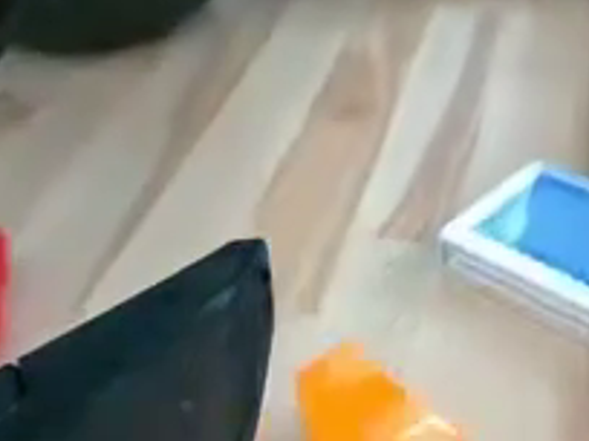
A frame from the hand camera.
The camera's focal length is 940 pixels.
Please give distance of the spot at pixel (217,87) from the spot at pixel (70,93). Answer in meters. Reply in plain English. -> Straight-line distance, the spot at pixel (217,87) to the spot at pixel (70,93): 0.074 m.
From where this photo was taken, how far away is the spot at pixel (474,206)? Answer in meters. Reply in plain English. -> From the viewpoint of this photo, the spot at pixel (474,206) is 0.366 m away.
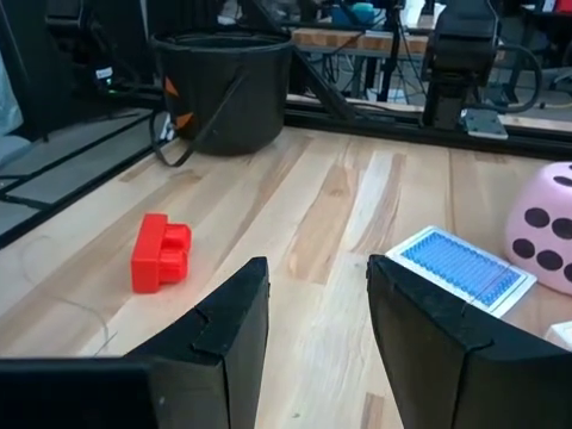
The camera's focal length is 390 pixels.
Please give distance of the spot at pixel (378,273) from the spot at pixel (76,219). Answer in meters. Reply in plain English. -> Straight-line distance, the spot at pixel (378,273) to the spot at pixel (76,219): 0.356 m.
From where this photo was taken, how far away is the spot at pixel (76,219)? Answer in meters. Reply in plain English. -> From the viewpoint of this photo, the spot at pixel (76,219) is 0.373 m away.
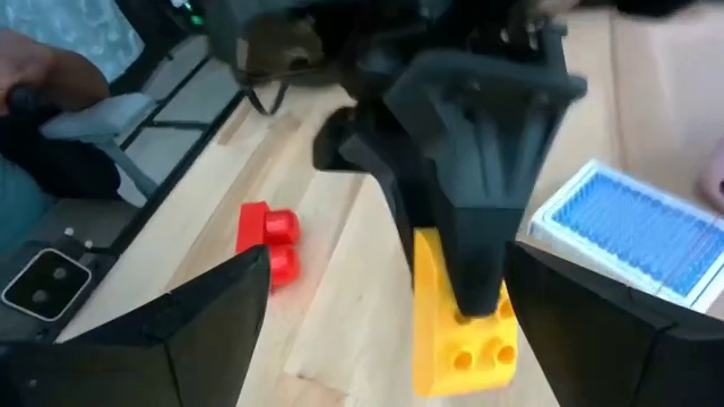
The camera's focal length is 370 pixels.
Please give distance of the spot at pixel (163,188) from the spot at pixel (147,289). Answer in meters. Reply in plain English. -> Straight-line distance, the spot at pixel (163,188) to the spot at pixel (147,289): 0.116 m.
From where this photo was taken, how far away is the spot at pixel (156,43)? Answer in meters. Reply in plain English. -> From the viewpoint of this photo, the spot at pixel (156,43) is 2.590 m away.
